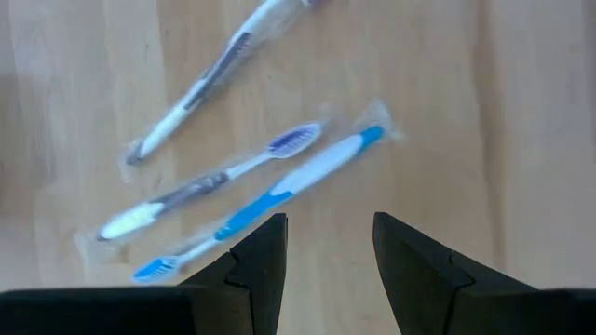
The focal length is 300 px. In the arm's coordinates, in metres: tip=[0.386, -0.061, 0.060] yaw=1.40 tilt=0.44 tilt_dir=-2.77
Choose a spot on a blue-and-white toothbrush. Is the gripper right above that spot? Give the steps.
Blue-and-white toothbrush: at (330, 159)
Spot straight below the gripper: (345, 206)
Error right in the picture ≈ -0.008 m
Error up in the picture ≈ 0.026 m
Picture right, in the arm's axes = (cos(yaw), sin(yaw)) = (cos(1.40), sin(1.40)) = (0.170, 0.985)
Picture up, in the arm's axes = (-sin(yaw), cos(yaw)) = (-0.985, 0.170)
Move = error right × picture right + error up × picture up = -0.008 × (0.170, 0.985) + 0.026 × (-0.985, 0.170) = (-0.027, -0.003) m
Target = tip + move = (0.386, -0.061) + (-0.027, -0.003) = (0.359, -0.064) m
Length of the move = √((-0.027)² + (-0.003)²) = 0.027 m
Lined up (within 0.02 m)? 0.027 ≥ 0.02, so no
